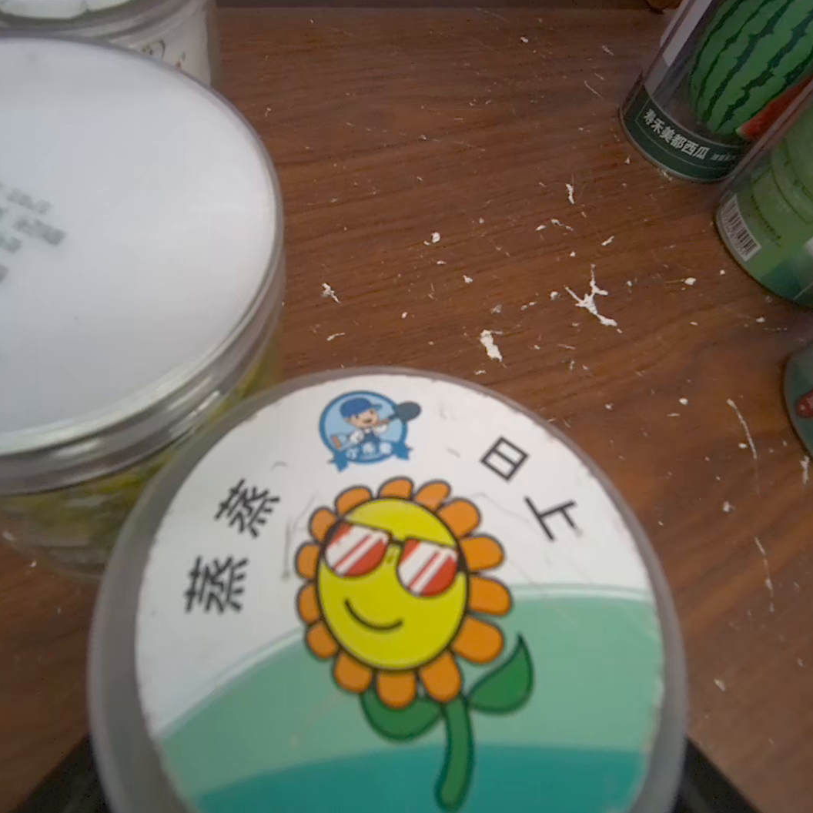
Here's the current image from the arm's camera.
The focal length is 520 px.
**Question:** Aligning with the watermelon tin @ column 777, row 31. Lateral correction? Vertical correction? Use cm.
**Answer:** right: 17.3, up: 11.8

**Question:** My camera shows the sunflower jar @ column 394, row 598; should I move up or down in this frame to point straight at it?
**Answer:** up

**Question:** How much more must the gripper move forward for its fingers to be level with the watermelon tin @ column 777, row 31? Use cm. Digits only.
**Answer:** 20.6

